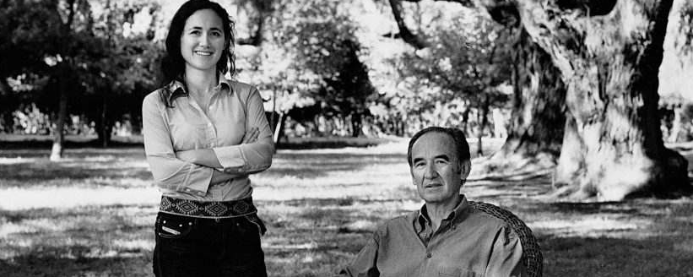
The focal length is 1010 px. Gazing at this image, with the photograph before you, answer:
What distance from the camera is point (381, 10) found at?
107 feet

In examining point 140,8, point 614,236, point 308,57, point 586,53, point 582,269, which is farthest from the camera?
point 308,57

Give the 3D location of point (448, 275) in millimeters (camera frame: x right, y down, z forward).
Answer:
(335, 450, 3315)

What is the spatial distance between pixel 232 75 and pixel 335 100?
4719cm

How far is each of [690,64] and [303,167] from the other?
11.9m

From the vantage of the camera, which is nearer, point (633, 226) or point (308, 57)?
point (633, 226)

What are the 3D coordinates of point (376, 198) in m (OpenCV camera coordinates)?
(0.47, 0.93, 15.66)

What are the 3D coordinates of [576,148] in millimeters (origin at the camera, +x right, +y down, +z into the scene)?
(3908, 165, 17125)

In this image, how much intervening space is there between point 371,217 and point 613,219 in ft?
9.67

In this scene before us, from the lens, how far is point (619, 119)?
49.0 ft

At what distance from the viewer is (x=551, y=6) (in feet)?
50.3

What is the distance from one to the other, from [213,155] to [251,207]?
273 mm

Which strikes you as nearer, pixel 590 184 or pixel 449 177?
pixel 449 177

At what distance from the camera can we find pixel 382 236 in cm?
354

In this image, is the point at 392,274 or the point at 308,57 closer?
the point at 392,274

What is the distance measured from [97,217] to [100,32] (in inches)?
665

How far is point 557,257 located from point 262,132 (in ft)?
18.1

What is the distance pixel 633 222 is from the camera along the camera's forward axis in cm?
1193

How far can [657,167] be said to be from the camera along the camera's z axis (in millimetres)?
15217

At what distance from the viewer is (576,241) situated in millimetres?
10087

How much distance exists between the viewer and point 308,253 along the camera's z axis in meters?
9.17

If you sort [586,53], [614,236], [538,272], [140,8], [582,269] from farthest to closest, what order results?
[140,8] > [586,53] > [614,236] > [582,269] > [538,272]

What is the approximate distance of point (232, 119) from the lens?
3.96m
